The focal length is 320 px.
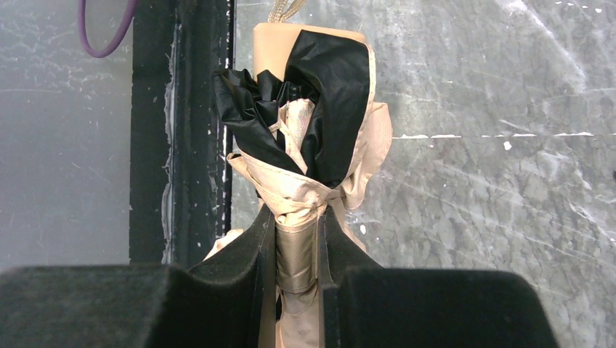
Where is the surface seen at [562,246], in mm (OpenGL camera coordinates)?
(202, -60, -253)

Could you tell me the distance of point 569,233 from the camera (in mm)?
252

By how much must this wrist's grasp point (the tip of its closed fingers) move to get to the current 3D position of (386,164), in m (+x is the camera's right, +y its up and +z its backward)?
(0.073, 0.026, -0.139)

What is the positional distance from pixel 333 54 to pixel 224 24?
27.4cm

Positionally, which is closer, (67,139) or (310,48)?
(310,48)

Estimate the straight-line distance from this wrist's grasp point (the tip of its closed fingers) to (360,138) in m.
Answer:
0.05

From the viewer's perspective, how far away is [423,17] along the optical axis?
11.25 inches

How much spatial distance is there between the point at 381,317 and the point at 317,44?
0.10m

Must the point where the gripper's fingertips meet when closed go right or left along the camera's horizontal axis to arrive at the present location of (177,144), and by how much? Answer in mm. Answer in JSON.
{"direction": "left", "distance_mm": 141}

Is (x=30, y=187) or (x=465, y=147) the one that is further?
(x=30, y=187)

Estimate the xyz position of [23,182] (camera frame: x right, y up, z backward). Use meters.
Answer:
(-0.362, -0.012, -0.389)

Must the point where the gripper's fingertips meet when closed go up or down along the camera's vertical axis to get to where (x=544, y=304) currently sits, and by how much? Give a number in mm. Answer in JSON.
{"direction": "down", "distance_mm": 90}

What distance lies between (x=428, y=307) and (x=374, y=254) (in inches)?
10.56

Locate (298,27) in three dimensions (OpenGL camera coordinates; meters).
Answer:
(-0.006, 0.053, -0.115)

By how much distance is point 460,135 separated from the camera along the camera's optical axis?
0.901ft

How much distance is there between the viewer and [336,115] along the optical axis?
10.7 centimetres

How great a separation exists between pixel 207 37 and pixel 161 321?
0.36m

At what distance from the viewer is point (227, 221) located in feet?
1.06

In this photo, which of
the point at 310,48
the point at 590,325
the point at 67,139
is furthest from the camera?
the point at 67,139

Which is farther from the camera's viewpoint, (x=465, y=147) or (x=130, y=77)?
(x=130, y=77)

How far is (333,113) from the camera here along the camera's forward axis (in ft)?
0.35

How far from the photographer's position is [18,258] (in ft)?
1.27

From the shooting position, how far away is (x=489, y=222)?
0.27 metres

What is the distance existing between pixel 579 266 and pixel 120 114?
46.8cm

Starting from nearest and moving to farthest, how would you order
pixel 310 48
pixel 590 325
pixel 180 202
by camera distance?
pixel 310 48, pixel 590 325, pixel 180 202

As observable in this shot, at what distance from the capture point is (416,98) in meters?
0.28

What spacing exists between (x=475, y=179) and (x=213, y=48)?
29.0 cm
